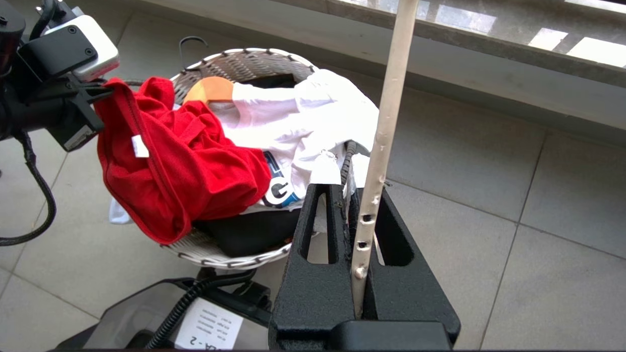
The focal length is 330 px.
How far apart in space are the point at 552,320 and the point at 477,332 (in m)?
0.153

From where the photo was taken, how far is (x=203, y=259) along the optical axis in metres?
0.487

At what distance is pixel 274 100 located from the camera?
49.4 cm

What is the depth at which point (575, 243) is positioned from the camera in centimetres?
70.1

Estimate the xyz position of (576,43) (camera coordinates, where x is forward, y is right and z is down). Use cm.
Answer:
(50.5, 41.0, -20.6)

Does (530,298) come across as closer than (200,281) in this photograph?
No

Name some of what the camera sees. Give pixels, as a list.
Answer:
- light wooden hanger (210,89)

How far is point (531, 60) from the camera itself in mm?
537

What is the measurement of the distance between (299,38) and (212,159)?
0.471 meters

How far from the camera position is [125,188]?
0.426 m

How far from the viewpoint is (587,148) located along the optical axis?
0.720 metres

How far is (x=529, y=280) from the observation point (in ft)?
2.315

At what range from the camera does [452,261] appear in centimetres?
73.8

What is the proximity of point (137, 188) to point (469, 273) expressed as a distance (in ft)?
2.229

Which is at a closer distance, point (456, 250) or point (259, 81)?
point (259, 81)

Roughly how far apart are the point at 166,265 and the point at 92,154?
1.320ft

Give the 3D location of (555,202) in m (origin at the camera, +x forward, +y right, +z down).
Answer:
(0.719, 0.536, 0.058)

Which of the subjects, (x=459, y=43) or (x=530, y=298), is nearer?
(x=459, y=43)
